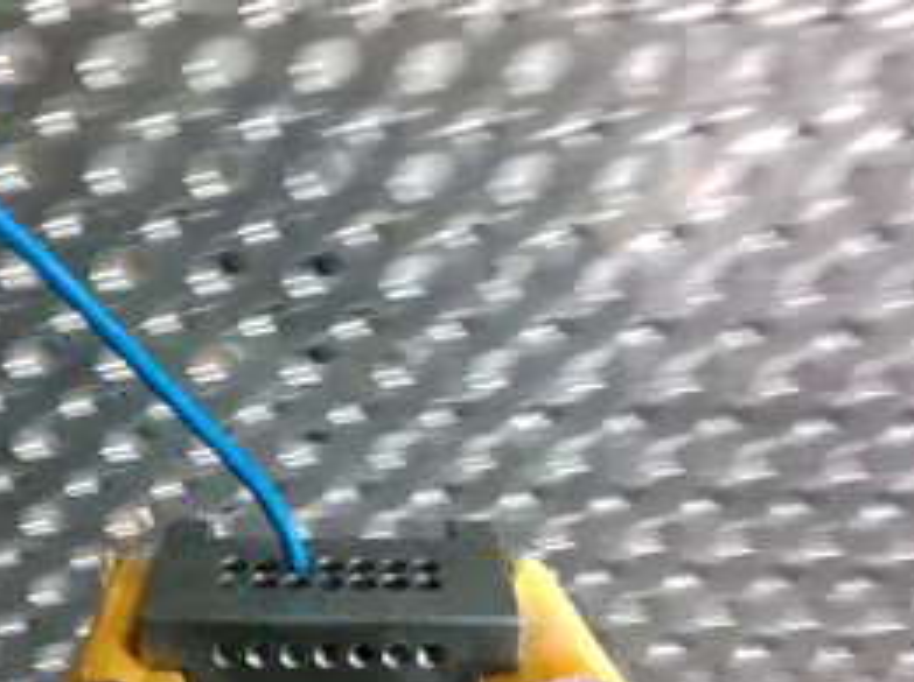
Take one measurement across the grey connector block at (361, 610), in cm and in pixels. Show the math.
Actual size ≈ 4.4 cm
Endpoints: (141, 610), (516, 610)
Size in pixels = 516 - 141 = 375 px
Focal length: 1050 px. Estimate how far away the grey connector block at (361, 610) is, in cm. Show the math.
Distance = focal length · actual size / size in pixels = 1050 · 4.4 / 375 = 12.3 cm
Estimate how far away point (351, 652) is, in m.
0.123
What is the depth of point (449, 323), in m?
0.222
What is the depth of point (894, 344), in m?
0.221
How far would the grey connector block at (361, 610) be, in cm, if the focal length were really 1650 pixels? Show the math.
Distance = focal length · actual size / size in pixels = 1650 · 4.4 / 375 = 19.4 cm
